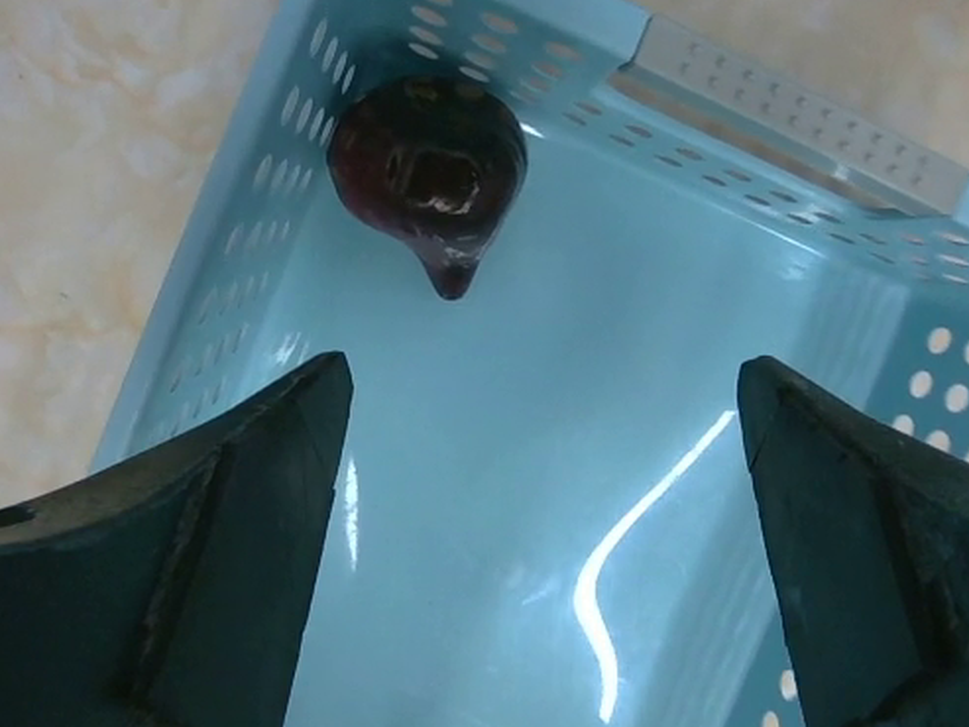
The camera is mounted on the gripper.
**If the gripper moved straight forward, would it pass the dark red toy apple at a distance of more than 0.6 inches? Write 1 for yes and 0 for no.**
1

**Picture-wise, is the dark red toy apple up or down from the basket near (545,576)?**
Up

